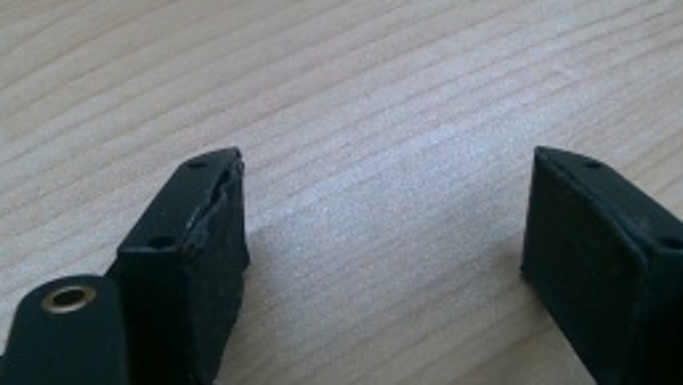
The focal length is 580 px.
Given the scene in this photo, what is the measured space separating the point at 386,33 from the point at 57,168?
8.0 cm

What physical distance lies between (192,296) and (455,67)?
87 millimetres

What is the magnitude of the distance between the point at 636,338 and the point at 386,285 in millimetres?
47

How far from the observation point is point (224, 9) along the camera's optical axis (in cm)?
14.0

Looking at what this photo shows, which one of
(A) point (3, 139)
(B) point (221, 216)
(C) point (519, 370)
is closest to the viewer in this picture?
(B) point (221, 216)

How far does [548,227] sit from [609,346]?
0.019 metres

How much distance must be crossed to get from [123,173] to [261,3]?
0.179 feet

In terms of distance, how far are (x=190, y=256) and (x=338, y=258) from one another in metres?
0.046

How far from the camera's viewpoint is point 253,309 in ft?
0.347

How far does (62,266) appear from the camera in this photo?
0.109m

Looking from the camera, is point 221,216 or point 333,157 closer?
point 221,216

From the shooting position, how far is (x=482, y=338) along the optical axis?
0.341 feet

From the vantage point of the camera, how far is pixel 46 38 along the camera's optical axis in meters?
0.135

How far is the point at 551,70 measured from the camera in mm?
132

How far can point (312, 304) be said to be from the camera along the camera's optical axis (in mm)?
106

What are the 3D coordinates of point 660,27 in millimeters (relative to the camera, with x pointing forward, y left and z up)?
(138, -77, 40)

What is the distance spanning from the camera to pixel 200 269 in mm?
72

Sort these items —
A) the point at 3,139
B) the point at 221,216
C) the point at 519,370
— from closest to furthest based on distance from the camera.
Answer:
the point at 221,216 → the point at 519,370 → the point at 3,139

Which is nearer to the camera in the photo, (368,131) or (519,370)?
(519,370)

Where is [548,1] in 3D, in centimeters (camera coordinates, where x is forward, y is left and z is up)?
(14.2, -5.1, 4.8)

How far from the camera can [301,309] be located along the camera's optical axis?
10.6 cm

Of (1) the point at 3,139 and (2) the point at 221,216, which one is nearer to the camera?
(2) the point at 221,216

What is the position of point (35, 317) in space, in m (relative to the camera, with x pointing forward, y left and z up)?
(0.063, 0.033, -0.014)
